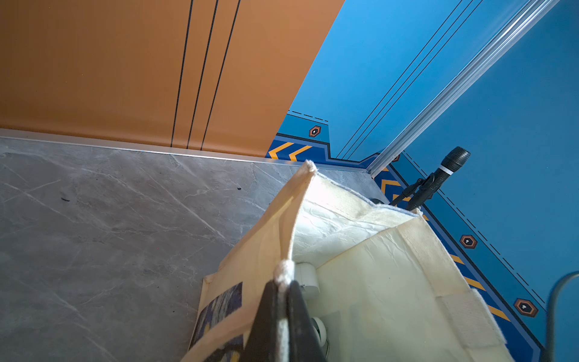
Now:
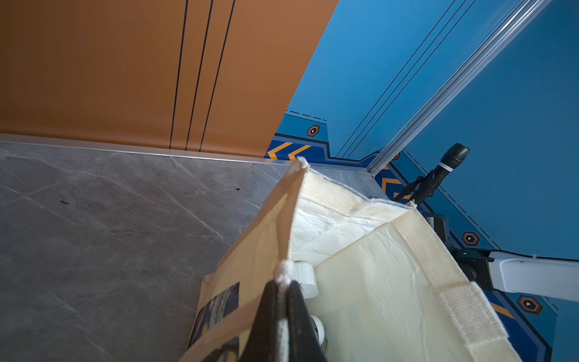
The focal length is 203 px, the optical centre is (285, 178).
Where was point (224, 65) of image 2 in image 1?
[228, 64]
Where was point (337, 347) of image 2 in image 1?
[338, 349]
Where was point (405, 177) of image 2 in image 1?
[405, 179]
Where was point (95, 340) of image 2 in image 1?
[96, 339]
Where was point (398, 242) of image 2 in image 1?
[401, 245]
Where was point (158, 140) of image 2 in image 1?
[159, 138]
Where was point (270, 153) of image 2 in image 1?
[271, 153]
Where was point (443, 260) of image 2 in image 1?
[446, 264]
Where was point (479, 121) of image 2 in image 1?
[478, 125]
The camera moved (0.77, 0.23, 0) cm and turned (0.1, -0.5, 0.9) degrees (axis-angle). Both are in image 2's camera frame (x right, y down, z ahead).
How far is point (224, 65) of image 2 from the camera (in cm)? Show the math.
In image 1: (228, 64)
Lens distortion: small, but non-square pixels can throw off triangulation
Depth by eye ≈ 42.5 cm
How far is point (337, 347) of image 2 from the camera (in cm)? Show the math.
In image 1: (338, 349)
Lens distortion: small, but non-square pixels can throw off triangulation
Depth by eye ≈ 27.5 cm
